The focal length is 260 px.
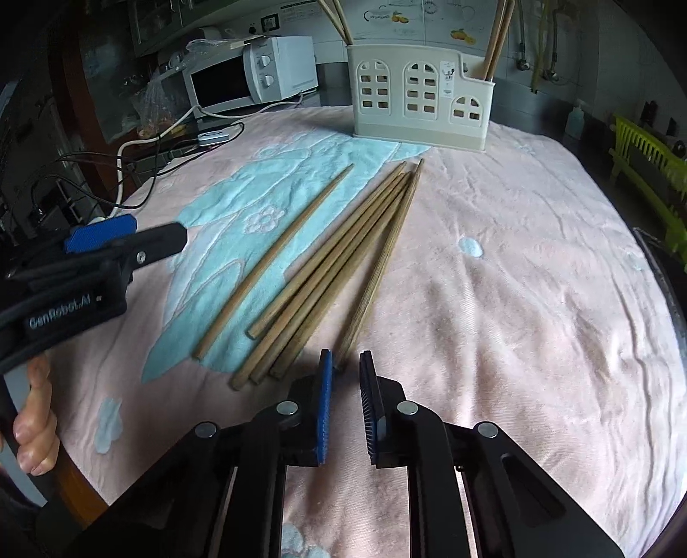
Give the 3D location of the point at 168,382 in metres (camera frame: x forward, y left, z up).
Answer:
(0.131, 0.108, -0.056)

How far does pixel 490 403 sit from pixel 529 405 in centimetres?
2.4

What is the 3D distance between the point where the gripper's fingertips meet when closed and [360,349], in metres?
0.014

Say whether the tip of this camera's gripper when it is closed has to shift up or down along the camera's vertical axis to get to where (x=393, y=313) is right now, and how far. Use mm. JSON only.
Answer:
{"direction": "up", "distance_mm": 24}

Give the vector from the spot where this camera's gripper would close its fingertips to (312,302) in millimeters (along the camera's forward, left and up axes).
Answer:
(27, 19, 30)

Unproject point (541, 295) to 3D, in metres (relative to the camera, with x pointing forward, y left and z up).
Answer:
(0.145, -0.137, -0.002)

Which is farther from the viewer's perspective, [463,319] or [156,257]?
[463,319]

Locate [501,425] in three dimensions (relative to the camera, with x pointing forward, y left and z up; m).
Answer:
(0.101, -0.078, -0.066)

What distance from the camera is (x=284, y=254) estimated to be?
190 mm

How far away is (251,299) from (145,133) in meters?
1.233

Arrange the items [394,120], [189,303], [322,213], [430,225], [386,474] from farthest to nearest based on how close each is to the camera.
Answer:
1. [394,120]
2. [322,213]
3. [430,225]
4. [189,303]
5. [386,474]

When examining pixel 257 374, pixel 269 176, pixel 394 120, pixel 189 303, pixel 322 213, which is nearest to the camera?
pixel 257 374

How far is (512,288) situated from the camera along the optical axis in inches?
5.94

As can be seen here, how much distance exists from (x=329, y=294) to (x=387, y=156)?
0.711 feet

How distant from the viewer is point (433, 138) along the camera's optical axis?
301 millimetres

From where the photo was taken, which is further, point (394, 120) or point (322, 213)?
point (394, 120)

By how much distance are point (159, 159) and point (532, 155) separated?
1.171 meters

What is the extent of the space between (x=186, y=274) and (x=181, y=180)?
0.227m

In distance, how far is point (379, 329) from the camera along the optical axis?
14.5 centimetres

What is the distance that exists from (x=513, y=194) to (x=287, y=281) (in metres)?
0.243

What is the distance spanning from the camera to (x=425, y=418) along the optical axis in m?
0.065

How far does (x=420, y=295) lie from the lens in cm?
15.6

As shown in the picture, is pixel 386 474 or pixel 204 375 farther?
pixel 204 375

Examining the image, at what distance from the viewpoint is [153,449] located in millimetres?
103

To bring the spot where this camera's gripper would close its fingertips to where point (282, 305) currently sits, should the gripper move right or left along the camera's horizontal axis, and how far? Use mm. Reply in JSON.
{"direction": "left", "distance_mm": 38}

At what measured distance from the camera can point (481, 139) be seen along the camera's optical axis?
0.282m

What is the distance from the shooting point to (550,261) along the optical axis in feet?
0.536
